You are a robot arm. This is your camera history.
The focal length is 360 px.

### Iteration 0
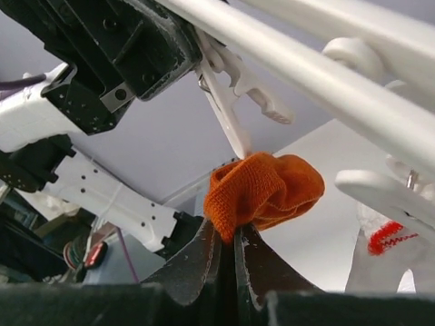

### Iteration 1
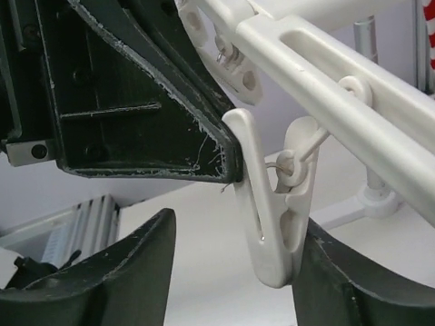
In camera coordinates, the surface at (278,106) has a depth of 72.1 cm.
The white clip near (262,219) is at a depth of 10.3 cm.
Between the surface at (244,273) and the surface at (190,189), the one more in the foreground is the surface at (244,273).
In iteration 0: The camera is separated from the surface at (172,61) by 15.6 cm.
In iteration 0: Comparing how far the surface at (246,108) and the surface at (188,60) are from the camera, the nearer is the surface at (188,60).
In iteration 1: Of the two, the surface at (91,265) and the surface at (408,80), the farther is the surface at (408,80).
